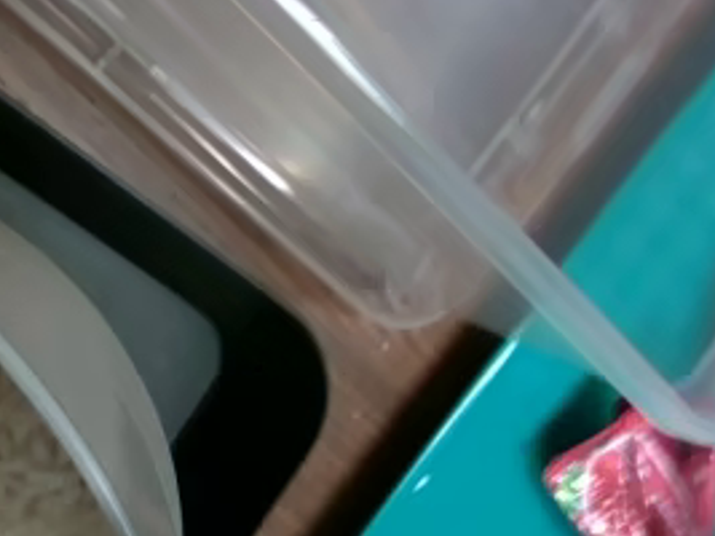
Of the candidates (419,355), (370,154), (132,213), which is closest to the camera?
(132,213)

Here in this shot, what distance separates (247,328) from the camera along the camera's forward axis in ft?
0.778

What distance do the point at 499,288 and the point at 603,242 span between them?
0.129 feet

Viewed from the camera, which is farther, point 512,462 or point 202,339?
point 512,462

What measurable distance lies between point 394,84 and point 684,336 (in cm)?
14.3

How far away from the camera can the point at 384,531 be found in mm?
268

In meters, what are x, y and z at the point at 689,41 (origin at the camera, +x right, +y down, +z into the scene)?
(0.099, -0.068, 0.300)

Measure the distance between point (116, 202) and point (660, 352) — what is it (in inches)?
7.70

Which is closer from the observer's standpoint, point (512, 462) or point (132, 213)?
point (132, 213)

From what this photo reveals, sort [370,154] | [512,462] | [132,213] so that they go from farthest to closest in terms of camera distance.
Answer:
[512,462], [370,154], [132,213]

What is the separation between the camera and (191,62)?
0.218 metres

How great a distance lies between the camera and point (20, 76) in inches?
7.74

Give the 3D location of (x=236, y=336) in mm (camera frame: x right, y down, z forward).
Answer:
(-33, 19, 236)

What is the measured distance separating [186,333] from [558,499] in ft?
0.463

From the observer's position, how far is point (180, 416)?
0.229m

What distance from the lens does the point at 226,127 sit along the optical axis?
225 mm

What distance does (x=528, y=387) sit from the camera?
0.952 ft

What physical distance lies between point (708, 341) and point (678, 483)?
5.5 cm

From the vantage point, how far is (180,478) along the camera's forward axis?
23.3 cm

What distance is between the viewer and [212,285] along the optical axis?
0.230 meters

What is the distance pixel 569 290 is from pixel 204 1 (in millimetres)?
114

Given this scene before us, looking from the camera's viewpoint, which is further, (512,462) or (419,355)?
(512,462)

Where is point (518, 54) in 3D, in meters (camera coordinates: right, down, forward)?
(0.044, -0.060, 0.268)
